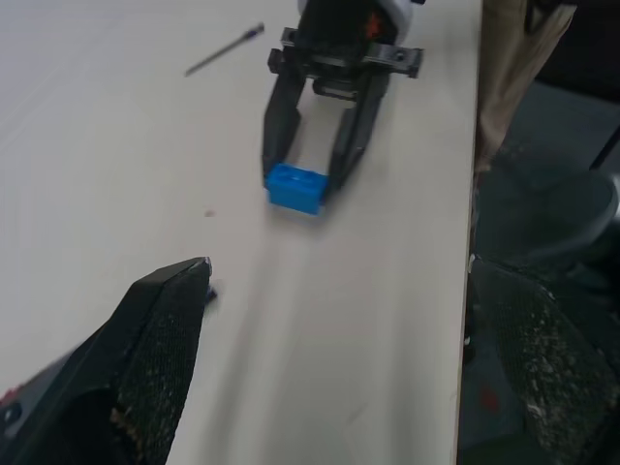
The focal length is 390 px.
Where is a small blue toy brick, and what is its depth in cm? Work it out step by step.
Location: (295, 188)
Endpoints: (266, 180), (322, 196)
Apparent size = √((322 − 266)² + (196 − 180)²) = 58 px
Physical size ≈ 3.5 cm
Distance from the camera = focal length × physical size / apparent size = 390 × 3.5 / 58 = 23.5 cm
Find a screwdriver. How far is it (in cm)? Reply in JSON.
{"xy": [253, 33], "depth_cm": 39.5}
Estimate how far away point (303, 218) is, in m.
0.25
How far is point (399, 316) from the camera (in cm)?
21.2
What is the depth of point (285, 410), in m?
0.19
